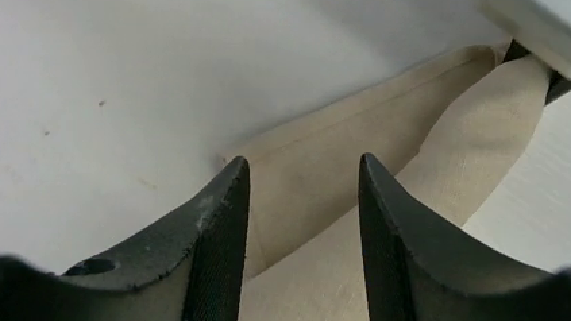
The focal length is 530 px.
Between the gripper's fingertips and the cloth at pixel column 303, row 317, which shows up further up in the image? The gripper's fingertips
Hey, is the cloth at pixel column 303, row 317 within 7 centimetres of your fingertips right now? No
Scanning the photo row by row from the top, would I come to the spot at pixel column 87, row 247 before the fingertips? No
